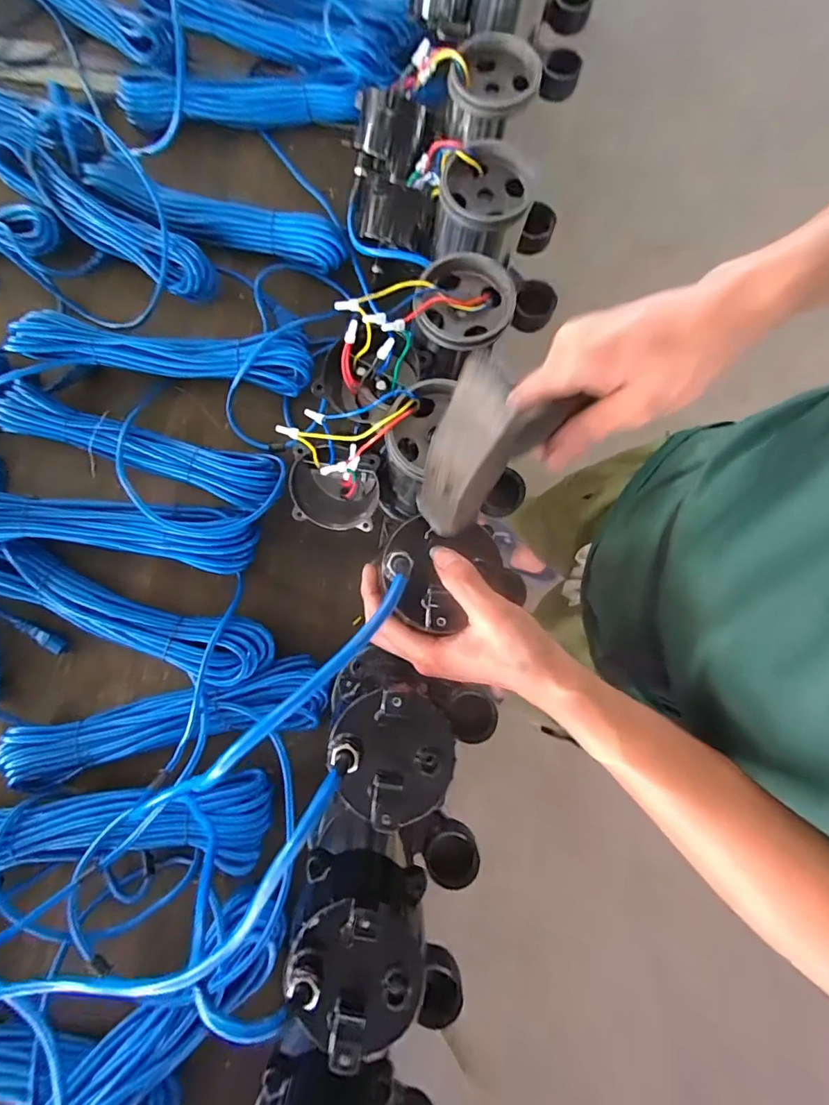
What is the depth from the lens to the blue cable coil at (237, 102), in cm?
67.6
